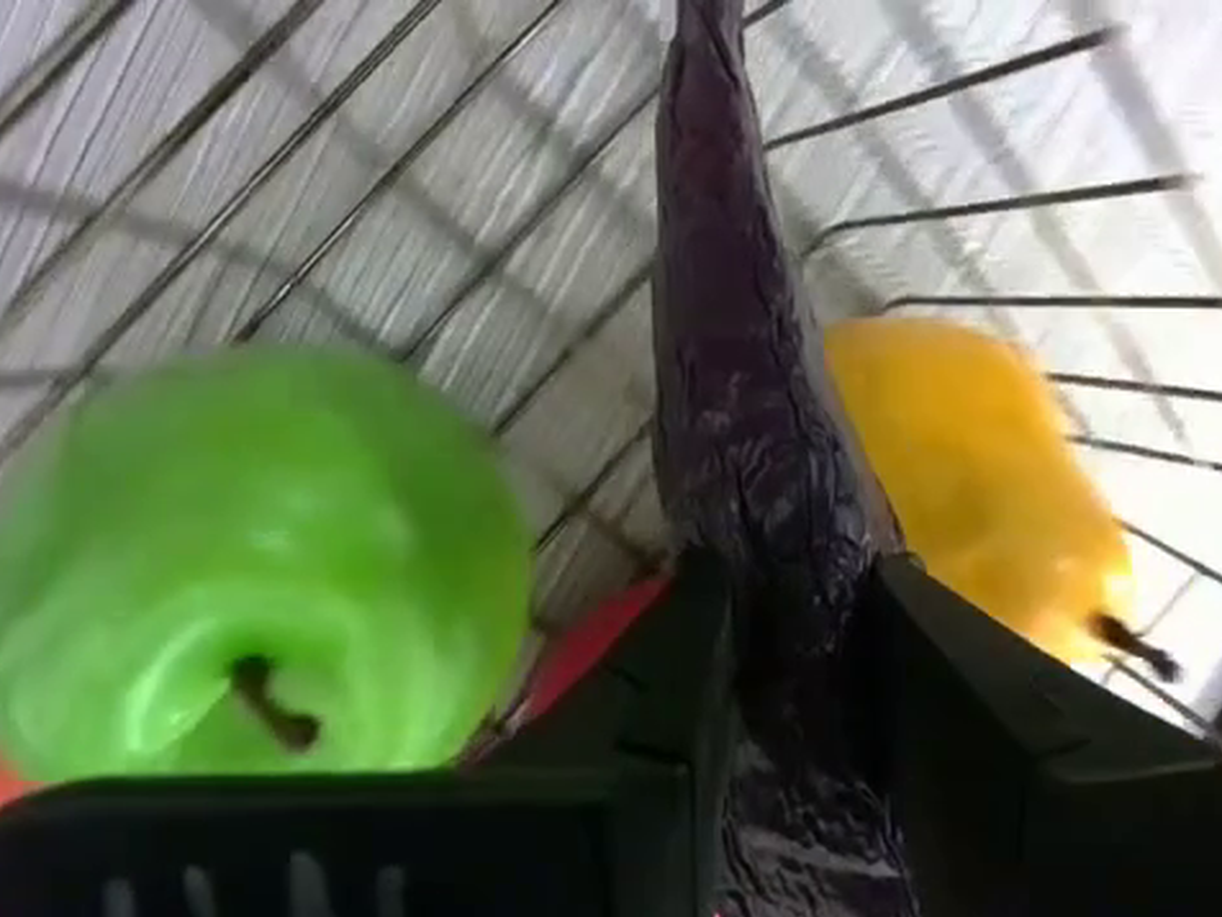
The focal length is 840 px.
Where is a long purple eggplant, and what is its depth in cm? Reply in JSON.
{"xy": [761, 479], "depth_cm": 9.8}
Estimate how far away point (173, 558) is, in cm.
10.6
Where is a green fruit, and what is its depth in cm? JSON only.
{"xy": [242, 594], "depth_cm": 10.8}
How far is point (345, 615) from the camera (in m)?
0.113
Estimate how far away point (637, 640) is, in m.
0.079
